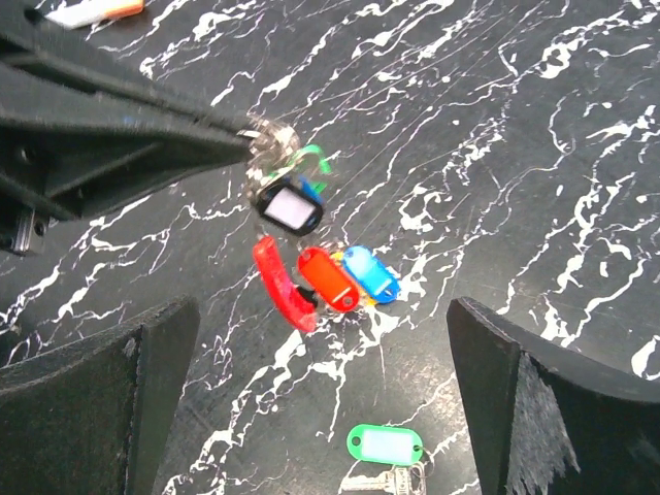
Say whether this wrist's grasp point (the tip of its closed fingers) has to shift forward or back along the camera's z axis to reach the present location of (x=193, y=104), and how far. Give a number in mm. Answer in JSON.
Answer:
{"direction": "forward", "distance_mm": 22}

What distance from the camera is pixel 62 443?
3.03 inches

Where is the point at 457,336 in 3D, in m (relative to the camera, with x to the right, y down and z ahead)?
(0.039, 0.027, 0.135)

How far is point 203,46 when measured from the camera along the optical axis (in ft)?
1.516

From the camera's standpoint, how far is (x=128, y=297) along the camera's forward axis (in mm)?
361

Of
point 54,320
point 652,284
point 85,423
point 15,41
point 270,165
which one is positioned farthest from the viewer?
point 54,320

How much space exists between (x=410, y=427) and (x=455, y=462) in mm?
34

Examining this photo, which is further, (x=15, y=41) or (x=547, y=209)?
(x=547, y=209)

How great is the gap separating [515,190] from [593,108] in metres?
0.105

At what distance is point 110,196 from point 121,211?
0.728 ft

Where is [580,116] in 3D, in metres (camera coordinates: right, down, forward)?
(0.209, -0.110, 0.366)

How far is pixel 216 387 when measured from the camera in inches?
12.65

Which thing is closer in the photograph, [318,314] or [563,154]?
[318,314]

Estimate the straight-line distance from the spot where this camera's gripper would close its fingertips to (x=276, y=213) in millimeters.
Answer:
78

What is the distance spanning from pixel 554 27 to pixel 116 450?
1.550 feet

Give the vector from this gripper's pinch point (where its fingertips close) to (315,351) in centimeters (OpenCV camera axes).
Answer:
(-0.8, 5.5, 17.2)

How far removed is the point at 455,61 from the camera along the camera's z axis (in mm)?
408

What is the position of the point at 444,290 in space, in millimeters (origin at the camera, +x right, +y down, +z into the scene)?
(84, 31, 324)

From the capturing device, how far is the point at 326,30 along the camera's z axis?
44.6cm

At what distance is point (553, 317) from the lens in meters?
0.305

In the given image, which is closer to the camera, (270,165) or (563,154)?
(270,165)

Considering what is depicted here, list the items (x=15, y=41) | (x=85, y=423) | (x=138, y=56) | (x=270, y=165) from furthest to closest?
(x=138, y=56)
(x=270, y=165)
(x=15, y=41)
(x=85, y=423)

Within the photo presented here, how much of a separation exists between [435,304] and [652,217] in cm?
17.6

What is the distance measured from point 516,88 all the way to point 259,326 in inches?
11.71

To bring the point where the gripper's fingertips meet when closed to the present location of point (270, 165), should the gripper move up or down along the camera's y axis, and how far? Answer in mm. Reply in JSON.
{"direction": "up", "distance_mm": 55}

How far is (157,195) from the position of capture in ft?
1.298

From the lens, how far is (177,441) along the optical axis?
31.0 centimetres
